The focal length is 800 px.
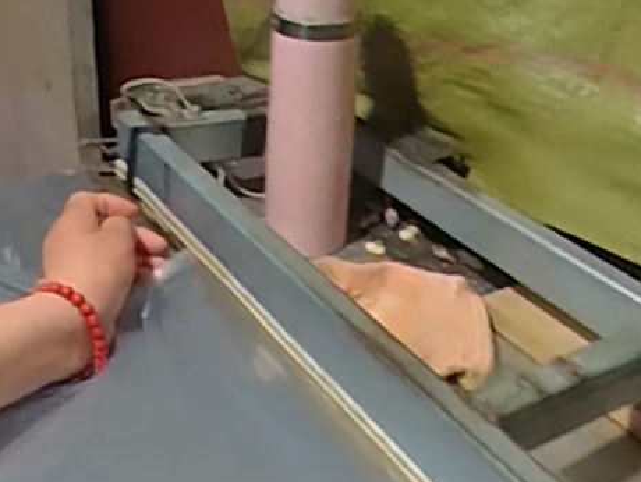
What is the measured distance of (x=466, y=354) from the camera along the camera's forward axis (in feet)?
1.752

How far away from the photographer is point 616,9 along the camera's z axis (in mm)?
538

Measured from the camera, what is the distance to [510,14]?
0.590 meters

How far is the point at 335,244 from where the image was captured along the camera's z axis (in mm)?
701

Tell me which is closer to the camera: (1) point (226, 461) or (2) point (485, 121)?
(1) point (226, 461)

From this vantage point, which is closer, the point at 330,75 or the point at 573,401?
the point at 573,401

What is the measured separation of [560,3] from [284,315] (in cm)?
30.0

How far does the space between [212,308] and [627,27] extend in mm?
343

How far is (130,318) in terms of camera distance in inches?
21.54

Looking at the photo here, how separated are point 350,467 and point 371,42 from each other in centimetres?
38.7

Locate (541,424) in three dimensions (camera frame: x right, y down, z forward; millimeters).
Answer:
(112, 92, 407)

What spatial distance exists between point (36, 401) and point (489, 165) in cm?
38.2

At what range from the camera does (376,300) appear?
584mm

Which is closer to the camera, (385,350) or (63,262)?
(385,350)

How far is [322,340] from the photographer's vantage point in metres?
0.449

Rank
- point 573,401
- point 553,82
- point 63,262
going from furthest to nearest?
point 553,82, point 63,262, point 573,401

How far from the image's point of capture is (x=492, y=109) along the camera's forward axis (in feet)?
2.028

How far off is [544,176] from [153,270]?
30.7cm

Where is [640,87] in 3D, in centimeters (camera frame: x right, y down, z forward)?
(21.2, -10.2, 52.6)

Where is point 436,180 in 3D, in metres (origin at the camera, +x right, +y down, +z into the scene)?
(0.091, -0.047, 0.622)

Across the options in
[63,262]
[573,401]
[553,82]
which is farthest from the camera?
[553,82]

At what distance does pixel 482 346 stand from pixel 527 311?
62 mm

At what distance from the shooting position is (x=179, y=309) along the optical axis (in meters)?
0.555
